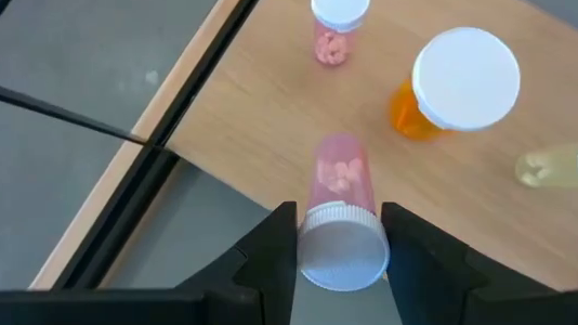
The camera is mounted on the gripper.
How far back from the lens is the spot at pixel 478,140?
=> It's about 20.5 cm away.
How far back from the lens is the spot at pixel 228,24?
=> It's about 23.5 cm away.
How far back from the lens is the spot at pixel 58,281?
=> It's about 24.6 cm away.
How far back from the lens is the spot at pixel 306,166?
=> It's about 21.1 cm away.
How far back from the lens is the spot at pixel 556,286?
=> It's about 19.6 cm away.
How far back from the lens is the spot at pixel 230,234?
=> It's about 25.8 cm away.
